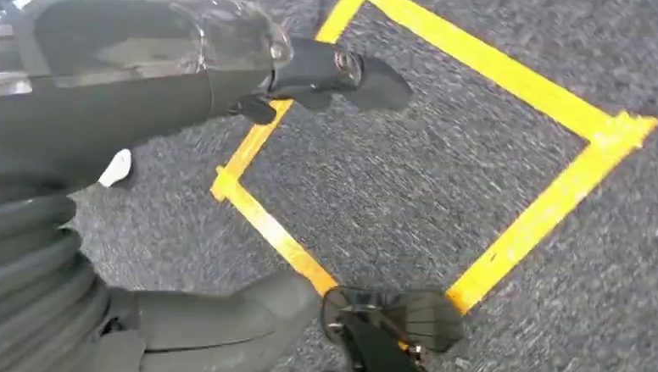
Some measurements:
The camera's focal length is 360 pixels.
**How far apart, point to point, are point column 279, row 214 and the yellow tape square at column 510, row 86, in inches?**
17.7

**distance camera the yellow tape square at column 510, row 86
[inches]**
22.4

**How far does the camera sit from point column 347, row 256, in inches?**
25.0

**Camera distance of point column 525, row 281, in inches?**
21.2

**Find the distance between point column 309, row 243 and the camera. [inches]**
26.0

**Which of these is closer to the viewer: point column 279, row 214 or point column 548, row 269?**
point column 548, row 269

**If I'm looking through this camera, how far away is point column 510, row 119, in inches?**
22.3

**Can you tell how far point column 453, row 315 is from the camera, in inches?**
21.2

